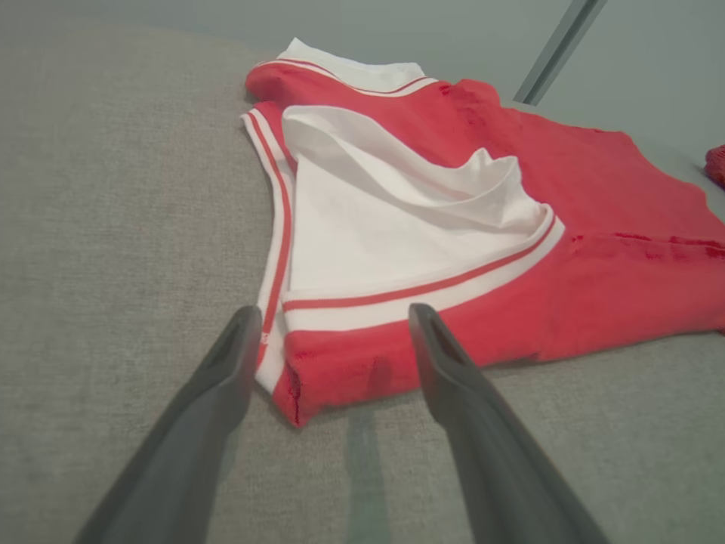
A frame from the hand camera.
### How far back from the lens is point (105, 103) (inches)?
Around 7.7 inches

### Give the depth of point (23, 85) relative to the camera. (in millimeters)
Around 188 millimeters

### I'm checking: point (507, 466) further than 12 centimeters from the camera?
Nope

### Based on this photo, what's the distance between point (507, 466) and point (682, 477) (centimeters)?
Around 17.1 centimeters

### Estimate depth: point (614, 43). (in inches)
Around 28.4 inches

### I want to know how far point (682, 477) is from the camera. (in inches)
Around 6.5 inches

